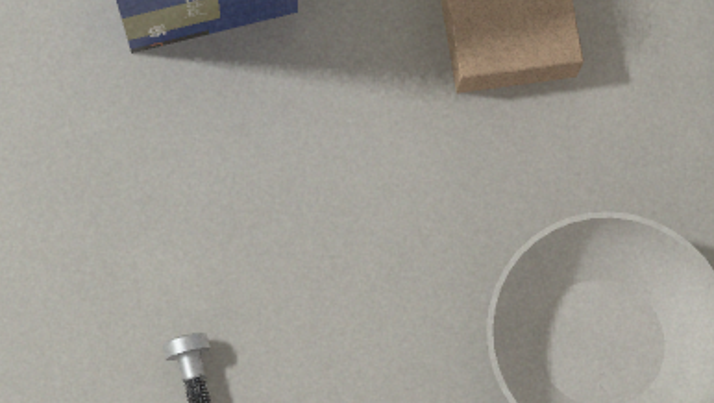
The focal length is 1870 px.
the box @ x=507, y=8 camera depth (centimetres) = 96.6
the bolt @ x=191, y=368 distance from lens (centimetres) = 93.1
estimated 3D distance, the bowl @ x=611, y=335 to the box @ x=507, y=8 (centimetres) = 17.6
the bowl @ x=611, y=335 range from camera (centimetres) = 95.5
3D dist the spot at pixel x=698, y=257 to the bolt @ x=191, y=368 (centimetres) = 25.8
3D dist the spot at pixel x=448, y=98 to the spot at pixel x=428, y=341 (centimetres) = 12.9
